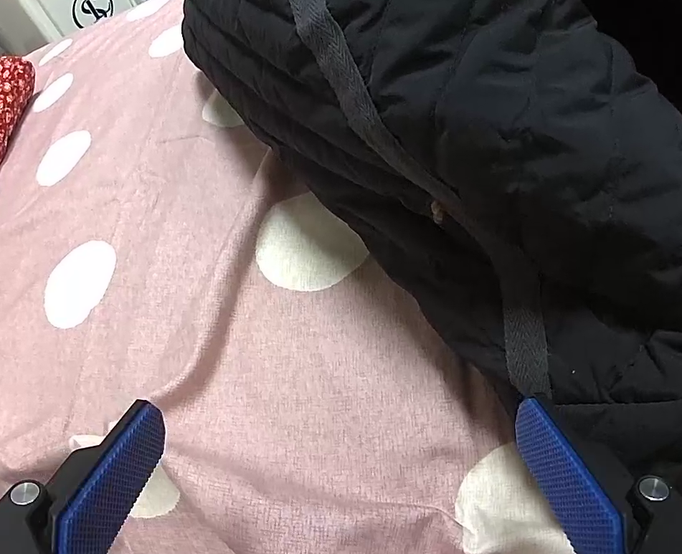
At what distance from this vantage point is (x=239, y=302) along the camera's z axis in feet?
0.80

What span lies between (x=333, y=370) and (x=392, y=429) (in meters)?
0.04

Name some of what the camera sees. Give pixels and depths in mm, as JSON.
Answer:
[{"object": "bulky black quilted jacket", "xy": [486, 92], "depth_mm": 106}]

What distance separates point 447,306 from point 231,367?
12.0 centimetres

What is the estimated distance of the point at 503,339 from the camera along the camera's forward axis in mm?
147

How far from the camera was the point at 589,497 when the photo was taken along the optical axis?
0.07 meters

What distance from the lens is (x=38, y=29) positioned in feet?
2.61

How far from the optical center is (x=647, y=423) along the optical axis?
0.330ft

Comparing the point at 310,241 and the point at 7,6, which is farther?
the point at 7,6

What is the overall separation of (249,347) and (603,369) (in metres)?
0.17

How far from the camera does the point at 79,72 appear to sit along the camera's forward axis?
472 millimetres

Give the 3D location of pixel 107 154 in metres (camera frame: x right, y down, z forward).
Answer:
(-0.212, -0.111, 0.352)

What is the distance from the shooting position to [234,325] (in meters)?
0.24

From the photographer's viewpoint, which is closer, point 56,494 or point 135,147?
point 56,494

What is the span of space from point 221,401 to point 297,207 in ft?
0.40

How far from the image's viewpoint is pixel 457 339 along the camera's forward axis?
0.544 ft

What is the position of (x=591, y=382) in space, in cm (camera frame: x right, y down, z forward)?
(7.7, 3.2, 11.7)

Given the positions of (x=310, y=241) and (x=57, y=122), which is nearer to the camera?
(x=310, y=241)
